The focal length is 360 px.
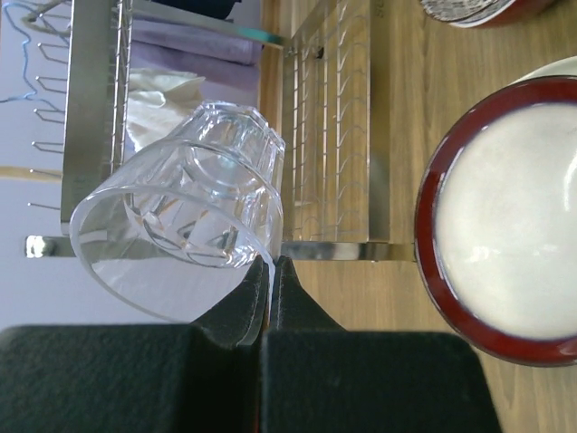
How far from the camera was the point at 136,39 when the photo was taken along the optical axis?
23.55 inches

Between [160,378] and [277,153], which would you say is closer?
[160,378]

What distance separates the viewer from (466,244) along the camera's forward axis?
306 mm

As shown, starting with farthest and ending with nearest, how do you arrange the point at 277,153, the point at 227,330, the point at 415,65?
the point at 415,65 > the point at 277,153 > the point at 227,330

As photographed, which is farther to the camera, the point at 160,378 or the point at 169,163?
the point at 169,163

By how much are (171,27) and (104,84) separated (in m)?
0.365

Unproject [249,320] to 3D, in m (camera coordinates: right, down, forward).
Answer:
(-0.009, 0.024, 0.082)

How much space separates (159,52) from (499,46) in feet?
1.735

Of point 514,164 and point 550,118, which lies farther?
point 514,164

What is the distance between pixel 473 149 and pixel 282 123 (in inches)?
16.42

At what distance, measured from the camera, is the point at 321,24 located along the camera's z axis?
0.676m

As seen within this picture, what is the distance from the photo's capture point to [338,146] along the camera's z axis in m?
0.610

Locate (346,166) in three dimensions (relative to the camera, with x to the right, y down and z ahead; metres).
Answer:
(0.095, -0.082, 0.584)

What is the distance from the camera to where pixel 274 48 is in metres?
0.693

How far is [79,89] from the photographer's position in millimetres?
306

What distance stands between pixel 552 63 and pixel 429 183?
130 mm

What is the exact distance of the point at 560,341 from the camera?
221mm

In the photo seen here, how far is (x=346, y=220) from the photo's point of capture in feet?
1.892

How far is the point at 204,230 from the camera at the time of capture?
0.173 meters

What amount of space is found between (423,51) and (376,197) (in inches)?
7.65

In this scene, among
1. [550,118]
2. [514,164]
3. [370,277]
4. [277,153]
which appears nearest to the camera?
[277,153]

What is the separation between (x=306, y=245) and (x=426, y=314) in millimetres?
164

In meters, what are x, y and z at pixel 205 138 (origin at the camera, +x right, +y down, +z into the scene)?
(-0.036, -0.034, 0.154)
